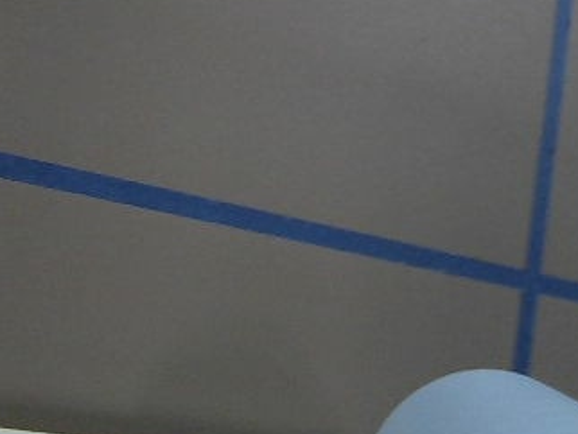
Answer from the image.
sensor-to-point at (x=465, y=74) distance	41.0 centimeters.
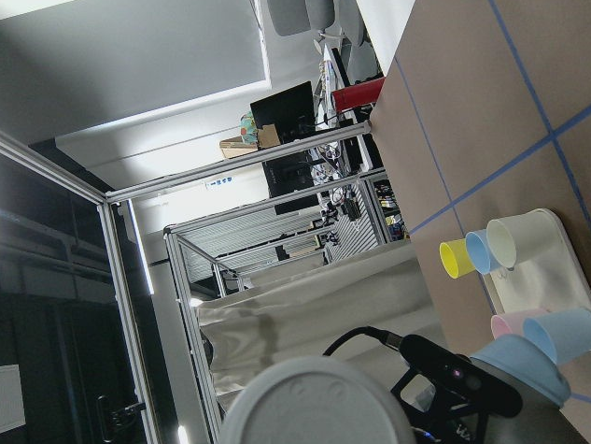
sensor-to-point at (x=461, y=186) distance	92.8 centimeters.
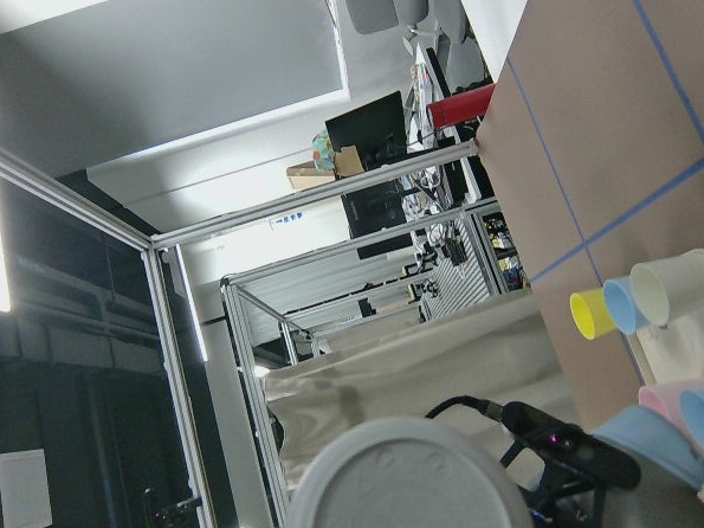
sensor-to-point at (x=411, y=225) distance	209.1 centimeters.
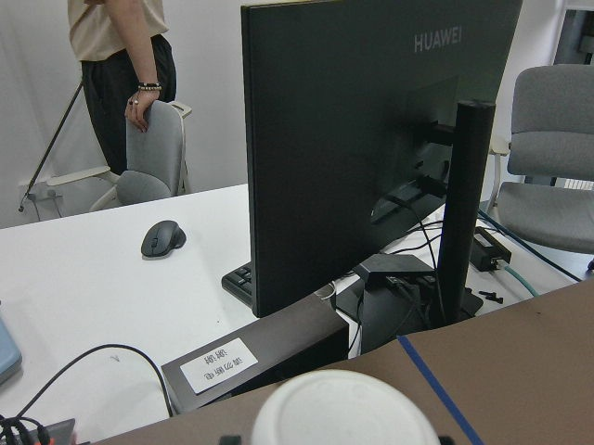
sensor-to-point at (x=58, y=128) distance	197.0 centimeters.
